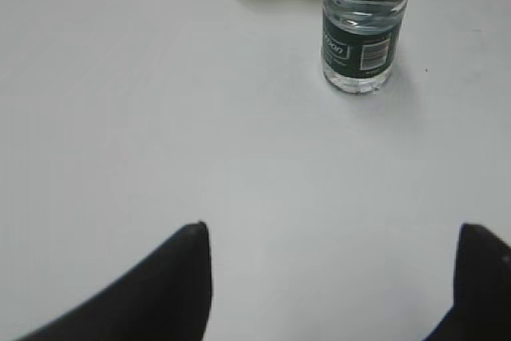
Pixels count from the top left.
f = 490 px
How far forward along the approach axis does the bottle located at (367, 3) sit relative to the gripper's fingertips in cm? No need to be exact. 22
Is the gripper currently to the right of the bottle located at (367, 3), so that it must move left? (Y/N) N
I want to point straight at the bottle located at (367, 3). In my camera view, up or down? up
